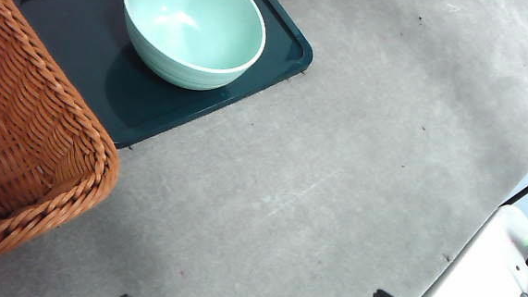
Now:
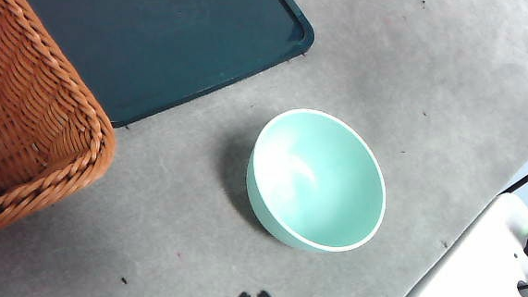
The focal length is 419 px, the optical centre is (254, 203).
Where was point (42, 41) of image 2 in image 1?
[47, 66]
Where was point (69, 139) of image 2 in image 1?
[74, 161]
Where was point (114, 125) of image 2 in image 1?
[118, 146]
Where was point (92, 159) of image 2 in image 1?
[97, 181]
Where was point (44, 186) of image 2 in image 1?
[50, 209]
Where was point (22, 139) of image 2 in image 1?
[27, 161]
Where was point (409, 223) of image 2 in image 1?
[410, 237]
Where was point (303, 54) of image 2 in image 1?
[303, 72]
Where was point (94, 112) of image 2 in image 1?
[98, 135]
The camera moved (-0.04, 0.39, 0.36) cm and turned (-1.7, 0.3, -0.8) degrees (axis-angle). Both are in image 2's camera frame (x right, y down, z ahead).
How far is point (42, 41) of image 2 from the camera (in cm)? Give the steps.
Same point in image 1: (47, 66)
Lens distortion: small
With the camera's turn undone = (47, 66) rotated by (1.7, -0.3, 0.8) degrees = (44, 49)
Shift in y = 49 - 41 = 8 px, too small to triangulate
Depth by eye ~ 26.3 cm
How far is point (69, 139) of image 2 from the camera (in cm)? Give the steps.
Same point in image 1: (74, 161)
Lens distortion: small
With the camera's turn undone = (74, 161) rotated by (1.7, -0.3, 0.8) degrees = (71, 146)
Shift in y = 146 - 139 = 7 px, too small to triangulate
Depth by eye ~ 27.0 cm
